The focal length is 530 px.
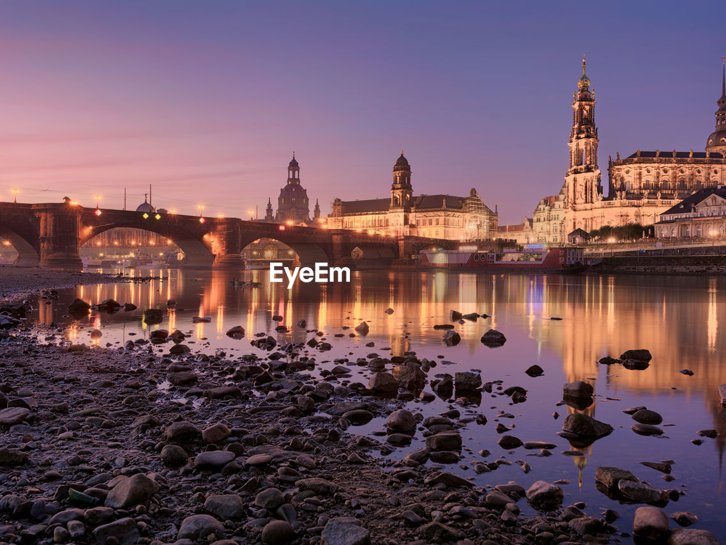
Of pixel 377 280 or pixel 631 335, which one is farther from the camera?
pixel 377 280

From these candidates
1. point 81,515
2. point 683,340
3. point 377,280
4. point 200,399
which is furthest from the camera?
point 377,280

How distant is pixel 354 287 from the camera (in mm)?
54682

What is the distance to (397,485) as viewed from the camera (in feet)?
19.8

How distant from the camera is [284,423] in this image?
8.09m

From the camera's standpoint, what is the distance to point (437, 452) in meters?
7.02

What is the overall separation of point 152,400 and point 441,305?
1036 inches

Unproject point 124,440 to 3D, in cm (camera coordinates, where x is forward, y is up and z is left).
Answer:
(726, -227, 321)

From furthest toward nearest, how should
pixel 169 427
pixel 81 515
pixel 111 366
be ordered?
pixel 111 366 > pixel 169 427 > pixel 81 515

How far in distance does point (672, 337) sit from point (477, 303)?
17.9 metres

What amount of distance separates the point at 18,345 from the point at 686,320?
27062 millimetres

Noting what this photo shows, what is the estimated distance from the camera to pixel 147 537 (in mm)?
4818

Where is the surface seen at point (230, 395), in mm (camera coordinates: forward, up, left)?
(9718, -2226, 2394)

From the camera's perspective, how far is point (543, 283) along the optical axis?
66460mm

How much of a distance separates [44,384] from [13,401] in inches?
73.5

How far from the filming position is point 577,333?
20.4 meters

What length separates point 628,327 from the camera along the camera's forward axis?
22571mm

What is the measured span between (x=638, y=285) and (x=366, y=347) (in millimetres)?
49383

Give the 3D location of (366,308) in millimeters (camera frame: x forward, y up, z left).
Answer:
(31408, -2114, -196)

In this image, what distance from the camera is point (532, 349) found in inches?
654

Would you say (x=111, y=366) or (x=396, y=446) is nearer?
(x=396, y=446)

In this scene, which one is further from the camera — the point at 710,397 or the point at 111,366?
the point at 111,366

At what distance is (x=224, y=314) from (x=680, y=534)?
2437cm
